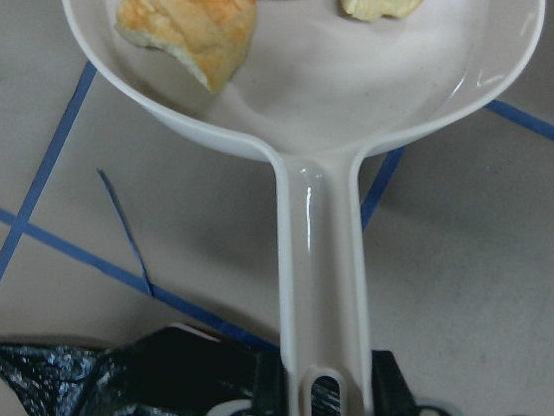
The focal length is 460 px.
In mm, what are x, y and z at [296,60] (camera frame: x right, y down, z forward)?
(9, -70, 222)

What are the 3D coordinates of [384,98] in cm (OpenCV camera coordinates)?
(5.1, -5.3, 22.2)

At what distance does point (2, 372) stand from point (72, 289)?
8.1 centimetres

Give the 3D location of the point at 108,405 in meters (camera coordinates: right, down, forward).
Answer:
(-0.081, 0.095, 0.222)

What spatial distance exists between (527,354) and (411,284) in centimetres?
10.0

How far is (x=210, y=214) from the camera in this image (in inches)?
13.90

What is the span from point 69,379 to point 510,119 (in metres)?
0.381

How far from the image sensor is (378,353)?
15.3cm

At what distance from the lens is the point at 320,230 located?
0.497 feet

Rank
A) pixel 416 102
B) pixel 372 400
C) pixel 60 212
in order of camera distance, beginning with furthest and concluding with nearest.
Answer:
pixel 60 212 → pixel 416 102 → pixel 372 400

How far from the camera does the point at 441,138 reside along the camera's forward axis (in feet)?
1.114

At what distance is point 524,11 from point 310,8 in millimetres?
95

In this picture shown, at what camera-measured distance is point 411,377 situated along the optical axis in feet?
1.121

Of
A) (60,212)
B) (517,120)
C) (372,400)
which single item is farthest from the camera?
(60,212)

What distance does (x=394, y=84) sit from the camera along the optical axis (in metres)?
0.221

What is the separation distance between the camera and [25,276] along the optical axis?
365 millimetres

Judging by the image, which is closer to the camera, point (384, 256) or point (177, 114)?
point (177, 114)

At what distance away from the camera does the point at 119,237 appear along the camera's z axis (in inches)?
14.12

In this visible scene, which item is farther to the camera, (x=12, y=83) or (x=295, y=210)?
(x=12, y=83)

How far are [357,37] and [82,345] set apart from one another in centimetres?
30.1

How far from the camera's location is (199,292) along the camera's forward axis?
35.4 centimetres

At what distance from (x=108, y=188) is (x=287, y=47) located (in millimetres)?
201

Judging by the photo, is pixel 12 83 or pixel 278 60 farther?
pixel 12 83
